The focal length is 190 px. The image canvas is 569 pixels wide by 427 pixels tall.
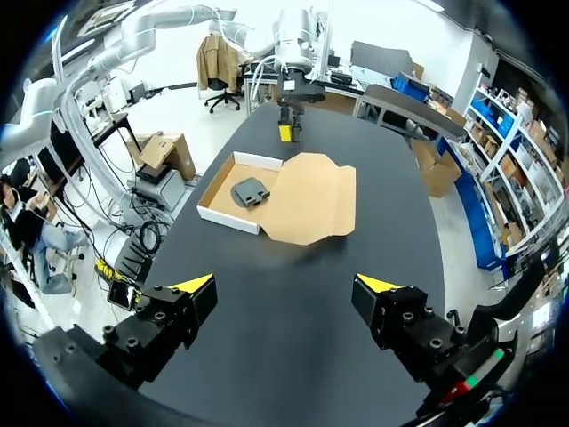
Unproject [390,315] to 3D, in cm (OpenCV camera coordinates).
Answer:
(4.5, 4.4, 6.4)

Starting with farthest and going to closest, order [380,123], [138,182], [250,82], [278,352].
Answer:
[380,123] > [250,82] > [138,182] > [278,352]

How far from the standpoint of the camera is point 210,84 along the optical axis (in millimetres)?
1765

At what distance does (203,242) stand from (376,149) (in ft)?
2.10

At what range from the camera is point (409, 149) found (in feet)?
2.17

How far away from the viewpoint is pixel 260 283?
330 mm

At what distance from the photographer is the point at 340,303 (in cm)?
31.6

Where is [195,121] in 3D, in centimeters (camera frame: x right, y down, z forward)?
(-120.4, -121.8, 204.2)

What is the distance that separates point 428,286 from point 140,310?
51.3cm

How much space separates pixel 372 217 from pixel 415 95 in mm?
2102

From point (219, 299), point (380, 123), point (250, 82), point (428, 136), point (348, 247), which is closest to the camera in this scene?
point (219, 299)

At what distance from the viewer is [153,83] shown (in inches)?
109.34

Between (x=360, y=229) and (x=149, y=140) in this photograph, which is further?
(x=149, y=140)

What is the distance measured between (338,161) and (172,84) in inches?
179.32

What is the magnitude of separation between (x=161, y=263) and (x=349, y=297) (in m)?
0.40

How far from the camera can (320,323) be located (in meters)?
0.29

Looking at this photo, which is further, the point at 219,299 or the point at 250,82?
the point at 250,82

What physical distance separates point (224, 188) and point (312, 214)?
23.6 cm

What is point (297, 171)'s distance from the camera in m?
0.45

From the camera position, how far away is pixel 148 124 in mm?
2061

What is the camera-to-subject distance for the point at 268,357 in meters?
0.25

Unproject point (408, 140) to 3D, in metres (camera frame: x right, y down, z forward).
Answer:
(1.361, -0.812, 1.649)

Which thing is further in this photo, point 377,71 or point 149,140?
point 377,71
